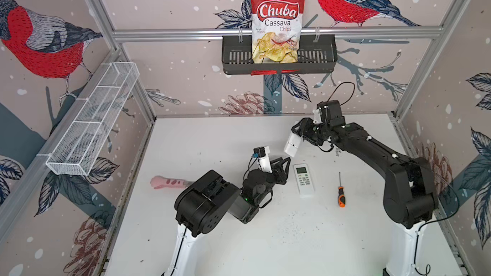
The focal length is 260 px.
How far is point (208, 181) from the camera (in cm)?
61.1
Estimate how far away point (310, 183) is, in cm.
98.7
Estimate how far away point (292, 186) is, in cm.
99.2
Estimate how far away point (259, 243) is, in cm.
85.5
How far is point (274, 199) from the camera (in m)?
0.96
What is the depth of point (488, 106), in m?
0.77
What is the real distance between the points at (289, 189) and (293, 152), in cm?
14.1
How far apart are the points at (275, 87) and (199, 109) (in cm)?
37.8
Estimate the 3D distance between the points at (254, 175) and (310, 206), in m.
0.30
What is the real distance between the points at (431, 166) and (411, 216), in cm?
62.7
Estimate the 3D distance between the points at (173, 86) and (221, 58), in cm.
36.8
